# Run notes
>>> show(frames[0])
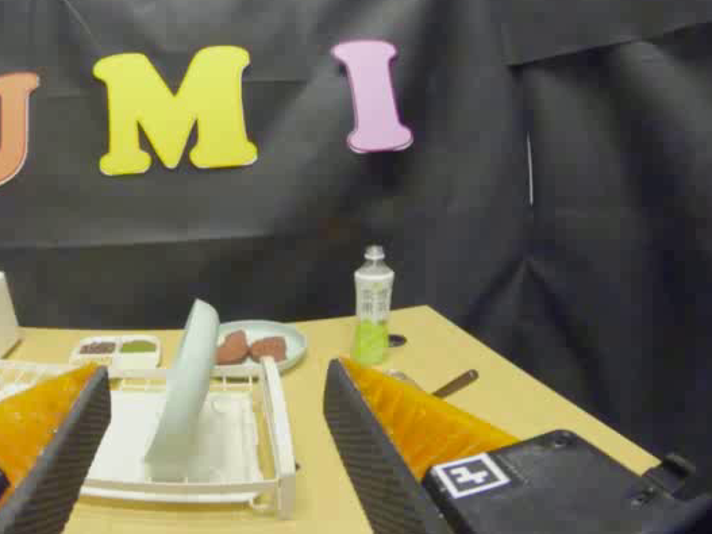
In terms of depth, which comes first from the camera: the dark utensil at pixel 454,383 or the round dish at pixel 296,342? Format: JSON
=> {"answer": "dark utensil"}
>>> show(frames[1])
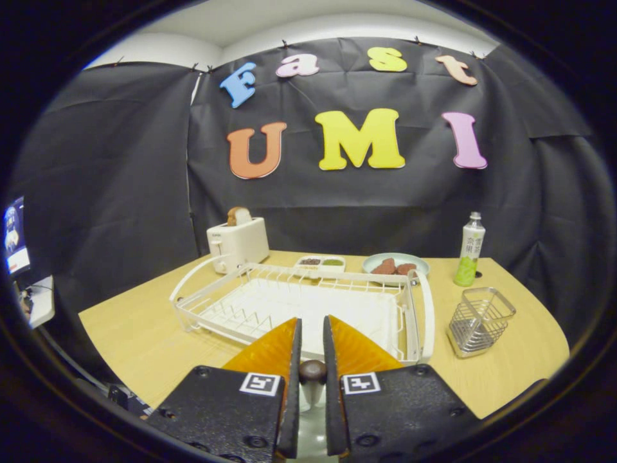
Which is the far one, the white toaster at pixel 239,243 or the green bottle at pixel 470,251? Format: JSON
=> {"answer": "white toaster"}
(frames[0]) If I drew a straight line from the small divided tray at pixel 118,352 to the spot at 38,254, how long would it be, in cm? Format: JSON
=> {"answer_cm": 36.6}
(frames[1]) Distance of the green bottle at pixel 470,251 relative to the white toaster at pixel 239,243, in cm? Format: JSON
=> {"answer_cm": 63.4}
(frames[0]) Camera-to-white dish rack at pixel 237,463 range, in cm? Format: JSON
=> {"answer_cm": 41.5}
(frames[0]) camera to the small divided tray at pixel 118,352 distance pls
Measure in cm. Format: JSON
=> {"answer_cm": 66.2}
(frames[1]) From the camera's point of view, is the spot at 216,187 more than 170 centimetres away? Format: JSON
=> {"answer": false}
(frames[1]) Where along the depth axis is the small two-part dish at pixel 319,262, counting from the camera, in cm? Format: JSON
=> {"answer_cm": 68.8}
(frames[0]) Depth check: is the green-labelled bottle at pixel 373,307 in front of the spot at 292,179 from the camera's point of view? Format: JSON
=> {"answer": true}
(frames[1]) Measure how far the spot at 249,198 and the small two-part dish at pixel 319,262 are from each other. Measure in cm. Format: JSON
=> {"answer_cm": 50.3}
